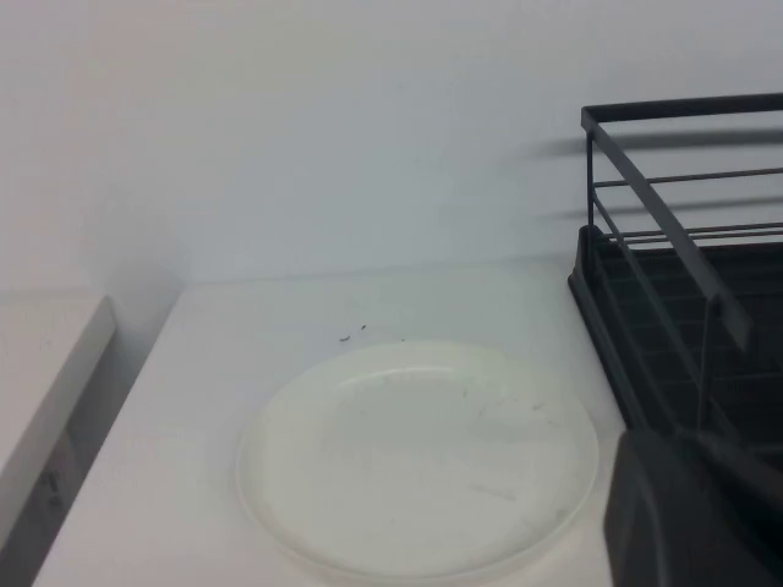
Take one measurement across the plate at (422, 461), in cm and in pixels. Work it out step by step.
Real size ≈ 19.2 cm
Opposite edges: (237, 467), (597, 456)
Size in pixels = √((597 - 237)² + (467 - 456)²) = 360 px
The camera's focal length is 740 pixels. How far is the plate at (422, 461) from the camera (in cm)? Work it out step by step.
Distance from the camera = focal length · real size / size in pixels = 740 · 19.2 / 360 = 39.5 cm
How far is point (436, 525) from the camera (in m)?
0.365
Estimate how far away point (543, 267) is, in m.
0.597
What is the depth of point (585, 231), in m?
0.549
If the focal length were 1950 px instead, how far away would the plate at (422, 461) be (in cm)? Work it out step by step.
Distance from the camera = focal length · real size / size in pixels = 1950 · 19.2 / 360 = 104.0 cm
